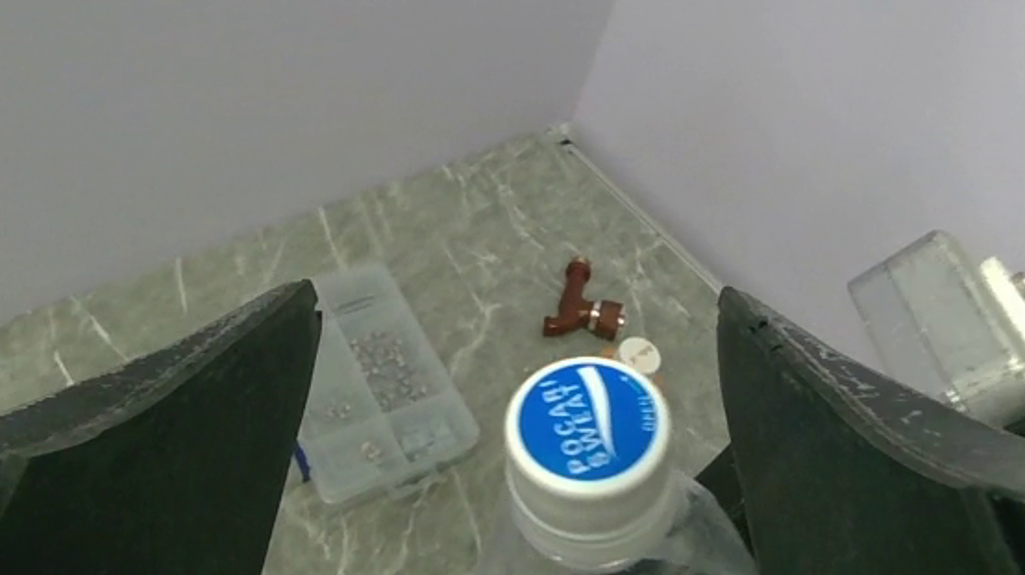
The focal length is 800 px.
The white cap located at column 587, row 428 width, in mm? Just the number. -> 27
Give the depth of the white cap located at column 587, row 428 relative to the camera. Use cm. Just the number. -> 13.9
